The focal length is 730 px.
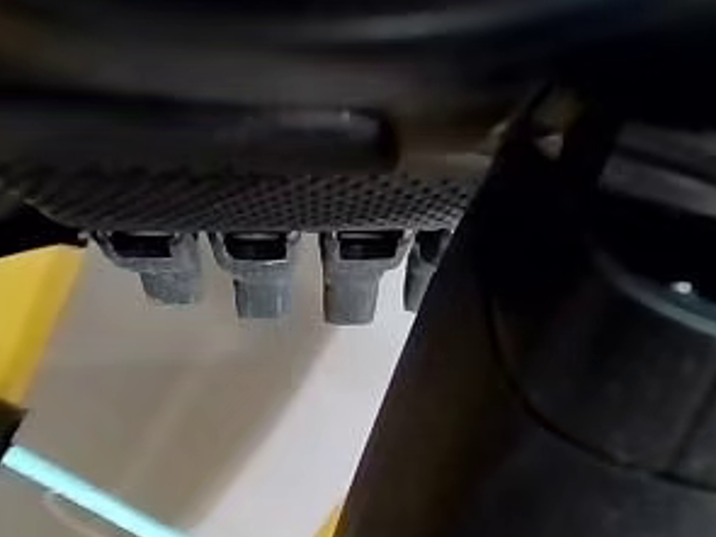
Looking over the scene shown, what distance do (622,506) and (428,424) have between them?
0.017m

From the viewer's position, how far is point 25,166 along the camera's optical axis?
7.4 cm

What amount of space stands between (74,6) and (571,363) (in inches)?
1.77

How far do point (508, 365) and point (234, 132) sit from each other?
31mm

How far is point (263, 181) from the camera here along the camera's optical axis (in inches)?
3.04

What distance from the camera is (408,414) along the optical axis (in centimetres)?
6.6

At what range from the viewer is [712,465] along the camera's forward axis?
0.193 ft

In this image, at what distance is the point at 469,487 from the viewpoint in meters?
0.061

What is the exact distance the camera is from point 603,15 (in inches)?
2.08

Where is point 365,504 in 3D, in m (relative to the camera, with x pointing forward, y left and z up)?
(0.071, -0.001, -0.024)

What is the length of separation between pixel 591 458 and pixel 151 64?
0.152 feet

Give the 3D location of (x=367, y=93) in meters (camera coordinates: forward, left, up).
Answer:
(0.060, -0.001, 0.013)

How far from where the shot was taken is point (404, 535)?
6.5cm

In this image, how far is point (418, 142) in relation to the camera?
0.066 m

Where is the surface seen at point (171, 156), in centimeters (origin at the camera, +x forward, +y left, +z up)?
(7.2, 1.8, 1.0)

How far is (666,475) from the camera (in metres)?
0.059
